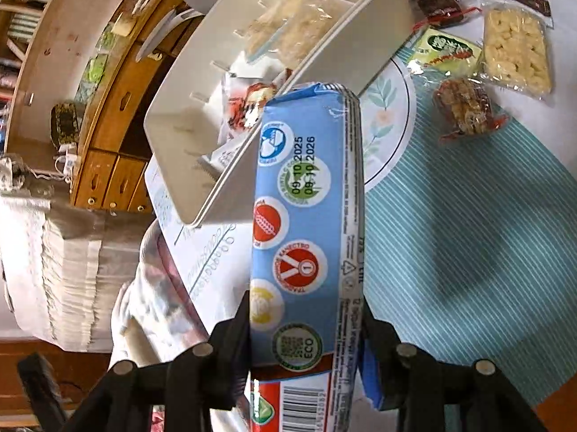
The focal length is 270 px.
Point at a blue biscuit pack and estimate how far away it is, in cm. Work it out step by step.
Location: (308, 216)
Edge pixels: (251, 273), (362, 275)
Size in pixels = √((362 − 251)² + (275 − 273)²) = 111 px
Physical size ≈ 3.8 cm
Distance from the camera = focal length × physical size ÷ size in pixels = 270 × 3.8 ÷ 111 = 9.2 cm
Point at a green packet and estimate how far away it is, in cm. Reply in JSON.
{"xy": [442, 51], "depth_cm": 17.7}
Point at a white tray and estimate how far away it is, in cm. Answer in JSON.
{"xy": [181, 124], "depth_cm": 37.2}
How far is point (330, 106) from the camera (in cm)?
9.4
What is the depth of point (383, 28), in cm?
16.2
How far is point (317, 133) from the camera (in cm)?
9.3
